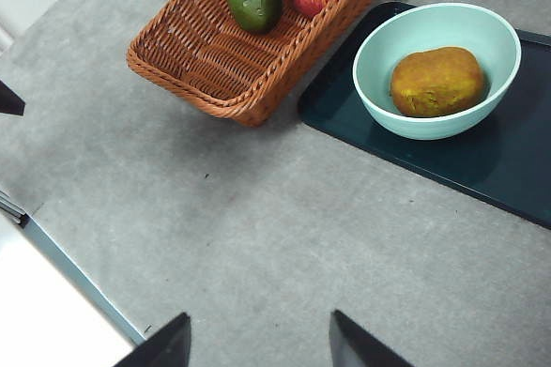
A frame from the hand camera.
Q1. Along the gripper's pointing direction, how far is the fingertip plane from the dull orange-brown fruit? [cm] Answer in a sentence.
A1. For the fingertips to be even with the dull orange-brown fruit, the arm must advance 24.1 cm.

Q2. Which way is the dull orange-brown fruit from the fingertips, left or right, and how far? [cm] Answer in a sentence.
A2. In the left-right direction, the dull orange-brown fruit is displaced from the claw by 13.9 cm right.

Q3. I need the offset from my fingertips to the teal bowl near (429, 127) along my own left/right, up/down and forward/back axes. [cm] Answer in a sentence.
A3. In the tool frame, the teal bowl is offset from the fingertips by 12.6 cm right, 2.5 cm up and 21.4 cm forward.

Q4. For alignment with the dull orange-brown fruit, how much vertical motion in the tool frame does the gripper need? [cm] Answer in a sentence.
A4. In the wrist view, the vertical jog that puts the tool tip in line with the dull orange-brown fruit is 5.6 cm up.

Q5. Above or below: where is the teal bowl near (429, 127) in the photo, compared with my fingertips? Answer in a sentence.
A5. The teal bowl near (429, 127) appears above the fingertips in the photo.

